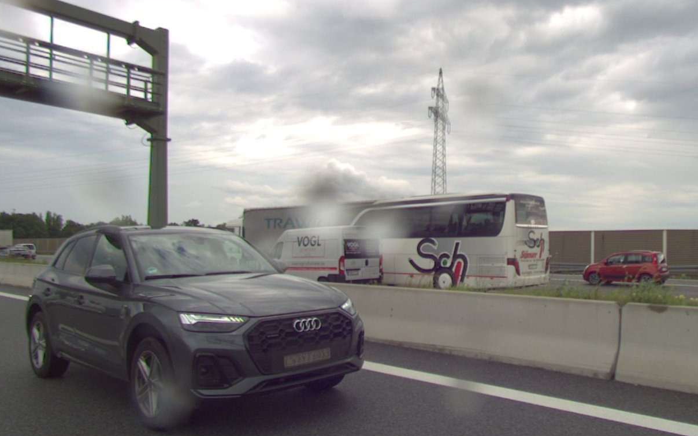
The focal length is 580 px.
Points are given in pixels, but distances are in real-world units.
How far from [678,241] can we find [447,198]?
24395 millimetres

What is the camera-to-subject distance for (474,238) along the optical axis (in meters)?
19.5

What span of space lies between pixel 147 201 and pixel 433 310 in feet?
46.8

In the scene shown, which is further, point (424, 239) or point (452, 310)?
point (424, 239)

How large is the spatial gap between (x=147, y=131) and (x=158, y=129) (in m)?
0.33

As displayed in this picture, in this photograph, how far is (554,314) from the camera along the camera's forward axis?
643cm

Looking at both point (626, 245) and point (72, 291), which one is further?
point (626, 245)

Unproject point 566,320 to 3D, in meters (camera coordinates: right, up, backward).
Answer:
(2.47, -1.13, -6.27)

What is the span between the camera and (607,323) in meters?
5.99

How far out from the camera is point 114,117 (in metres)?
18.8

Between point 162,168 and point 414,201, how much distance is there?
8833mm

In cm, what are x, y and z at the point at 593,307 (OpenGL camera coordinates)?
(272, -97, -611)

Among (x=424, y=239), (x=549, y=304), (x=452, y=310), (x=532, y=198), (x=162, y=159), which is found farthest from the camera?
(x=424, y=239)

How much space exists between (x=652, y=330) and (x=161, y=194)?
1673cm

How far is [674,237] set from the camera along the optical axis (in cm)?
3654

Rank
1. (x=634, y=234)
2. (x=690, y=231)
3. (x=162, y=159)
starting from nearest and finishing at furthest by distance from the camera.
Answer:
1. (x=162, y=159)
2. (x=690, y=231)
3. (x=634, y=234)

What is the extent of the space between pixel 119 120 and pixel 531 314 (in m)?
16.0

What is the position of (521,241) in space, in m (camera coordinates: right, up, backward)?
(5.60, -0.74, -18.11)

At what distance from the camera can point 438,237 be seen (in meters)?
20.9

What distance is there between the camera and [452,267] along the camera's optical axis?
2013cm

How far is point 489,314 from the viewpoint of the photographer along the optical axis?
711 centimetres

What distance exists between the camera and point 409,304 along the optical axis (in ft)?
26.8

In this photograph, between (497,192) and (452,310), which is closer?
(452,310)
